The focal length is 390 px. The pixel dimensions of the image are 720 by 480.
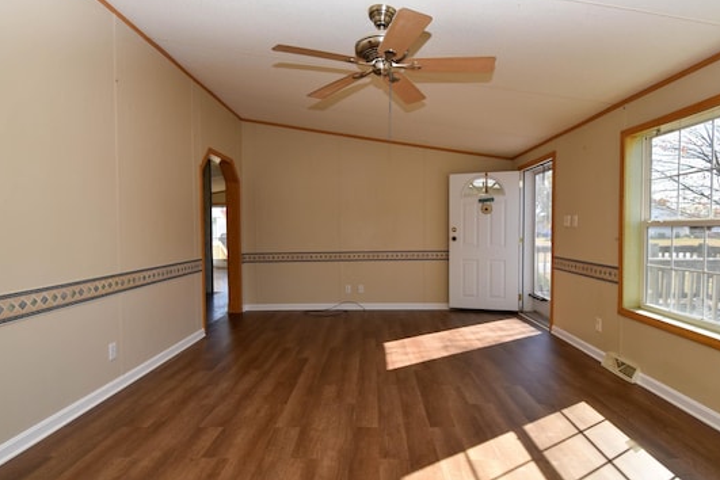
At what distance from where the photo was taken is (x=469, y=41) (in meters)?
2.63

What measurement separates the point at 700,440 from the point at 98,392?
3688 millimetres

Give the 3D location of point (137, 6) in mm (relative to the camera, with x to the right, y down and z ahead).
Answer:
(-1491, -1567, 2698)

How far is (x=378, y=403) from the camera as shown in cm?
264

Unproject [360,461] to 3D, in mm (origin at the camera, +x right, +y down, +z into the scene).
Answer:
(0, 1123, 1960)

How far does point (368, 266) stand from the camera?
5.84m

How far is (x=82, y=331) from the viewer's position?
2.50 m

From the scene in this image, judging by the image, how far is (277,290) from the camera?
5798mm

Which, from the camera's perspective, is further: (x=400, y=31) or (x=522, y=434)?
(x=522, y=434)

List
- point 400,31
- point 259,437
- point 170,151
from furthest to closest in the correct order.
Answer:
point 170,151, point 259,437, point 400,31

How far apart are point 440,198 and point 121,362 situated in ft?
14.5

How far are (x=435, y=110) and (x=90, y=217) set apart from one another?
317cm

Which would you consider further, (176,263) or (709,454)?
(176,263)

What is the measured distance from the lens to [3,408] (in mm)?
1966

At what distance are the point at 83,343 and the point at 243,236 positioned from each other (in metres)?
3.28

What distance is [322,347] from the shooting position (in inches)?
155

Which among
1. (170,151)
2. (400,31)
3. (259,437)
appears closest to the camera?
(400,31)

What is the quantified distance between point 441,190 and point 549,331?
2459 mm

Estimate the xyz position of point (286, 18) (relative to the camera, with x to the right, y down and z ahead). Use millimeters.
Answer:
(-477, -1444, 2610)

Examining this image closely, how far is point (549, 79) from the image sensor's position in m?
2.99

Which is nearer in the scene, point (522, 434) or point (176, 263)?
point (522, 434)

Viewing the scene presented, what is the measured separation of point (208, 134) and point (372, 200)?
2379 mm

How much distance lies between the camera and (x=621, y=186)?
322cm
